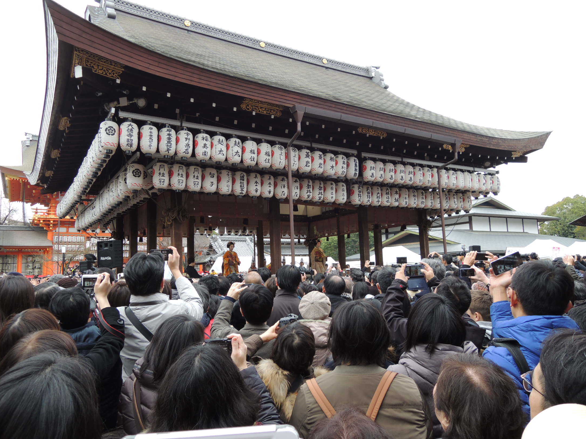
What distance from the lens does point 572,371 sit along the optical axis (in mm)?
1278

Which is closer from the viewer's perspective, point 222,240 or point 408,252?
point 408,252

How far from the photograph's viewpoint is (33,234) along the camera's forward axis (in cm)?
2400

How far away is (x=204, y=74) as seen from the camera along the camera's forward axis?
752cm

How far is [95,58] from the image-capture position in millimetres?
6386

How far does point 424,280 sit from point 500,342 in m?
1.60

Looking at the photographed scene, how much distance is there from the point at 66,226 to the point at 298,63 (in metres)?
17.3

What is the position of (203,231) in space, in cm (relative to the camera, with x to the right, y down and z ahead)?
(-389, 53, 1633)

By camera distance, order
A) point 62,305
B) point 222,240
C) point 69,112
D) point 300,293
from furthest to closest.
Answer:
point 222,240 → point 69,112 → point 300,293 → point 62,305

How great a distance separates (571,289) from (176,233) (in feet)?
25.9

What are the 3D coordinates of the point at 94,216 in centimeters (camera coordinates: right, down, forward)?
(-650, -11, 1230)

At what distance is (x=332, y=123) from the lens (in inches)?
381

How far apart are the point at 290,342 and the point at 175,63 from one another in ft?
21.6

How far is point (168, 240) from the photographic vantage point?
23.2 metres

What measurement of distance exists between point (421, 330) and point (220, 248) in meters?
30.0

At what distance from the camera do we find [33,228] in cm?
2383

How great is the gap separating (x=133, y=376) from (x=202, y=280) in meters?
3.19

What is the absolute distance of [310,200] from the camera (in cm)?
1061

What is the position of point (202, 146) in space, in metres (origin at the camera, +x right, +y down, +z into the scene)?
(-1.95, -1.57, 8.13)

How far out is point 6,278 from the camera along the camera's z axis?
2835 millimetres

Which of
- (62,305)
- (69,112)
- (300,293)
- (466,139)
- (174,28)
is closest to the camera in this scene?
(62,305)

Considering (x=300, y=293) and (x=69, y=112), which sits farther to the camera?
(x=69, y=112)
